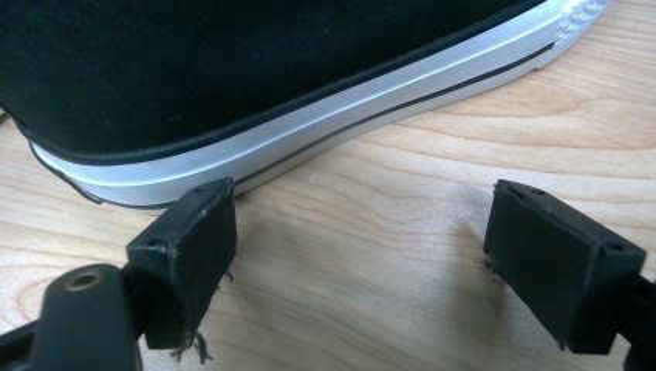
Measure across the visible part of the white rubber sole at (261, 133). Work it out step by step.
Actual size ≈ 17.4 cm
Edge pixels: (74, 186), (569, 47)
Size in the image = sqrt((569 - 74)^2 + (186 - 47)^2) = 514 px
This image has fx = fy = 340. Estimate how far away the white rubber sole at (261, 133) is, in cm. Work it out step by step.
Depth = focal length * actual size / size in the image = 340 * 17.4 / 514 = 11.5 cm
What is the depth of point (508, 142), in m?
0.120
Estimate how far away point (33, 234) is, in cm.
10.6
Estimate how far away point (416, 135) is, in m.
0.122
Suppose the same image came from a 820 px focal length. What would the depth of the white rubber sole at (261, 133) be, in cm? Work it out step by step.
Depth = focal length * actual size / size in the image = 820 * 17.4 / 514 = 27.8 cm
